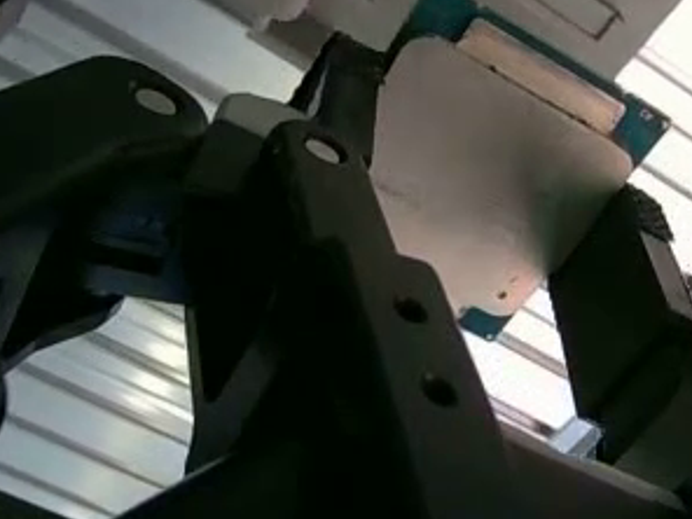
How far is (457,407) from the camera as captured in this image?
3.09 inches

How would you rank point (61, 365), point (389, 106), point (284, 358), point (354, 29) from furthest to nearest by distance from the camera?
point (61, 365), point (354, 29), point (389, 106), point (284, 358)

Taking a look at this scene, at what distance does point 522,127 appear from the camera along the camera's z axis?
0.468ft

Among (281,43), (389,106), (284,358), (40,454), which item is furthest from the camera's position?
(40,454)

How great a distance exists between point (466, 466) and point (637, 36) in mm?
333

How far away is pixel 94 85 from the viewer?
10.6cm

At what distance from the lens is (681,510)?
9.2cm

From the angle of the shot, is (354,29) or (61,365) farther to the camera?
(61,365)

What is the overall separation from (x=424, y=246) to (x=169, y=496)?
8.9 centimetres

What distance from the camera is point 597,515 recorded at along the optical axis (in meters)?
0.086

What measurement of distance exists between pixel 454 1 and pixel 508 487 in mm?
85

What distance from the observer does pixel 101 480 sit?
556 mm

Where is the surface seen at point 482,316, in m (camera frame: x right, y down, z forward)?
(0.025, 0.010, 0.165)

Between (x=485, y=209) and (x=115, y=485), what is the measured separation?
0.456 m

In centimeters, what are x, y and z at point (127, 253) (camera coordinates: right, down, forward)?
(-2.5, -0.1, 10.8)

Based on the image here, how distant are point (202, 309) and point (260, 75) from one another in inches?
11.94

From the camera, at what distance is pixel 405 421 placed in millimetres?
74

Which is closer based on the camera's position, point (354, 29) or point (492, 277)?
point (492, 277)

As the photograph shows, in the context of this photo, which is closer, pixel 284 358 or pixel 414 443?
pixel 414 443

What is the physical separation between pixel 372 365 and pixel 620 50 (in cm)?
32.7

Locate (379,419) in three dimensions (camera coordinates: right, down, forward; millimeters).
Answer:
(3, 13, 75)

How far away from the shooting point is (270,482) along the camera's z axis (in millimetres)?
77

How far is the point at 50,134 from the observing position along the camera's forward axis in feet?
0.313
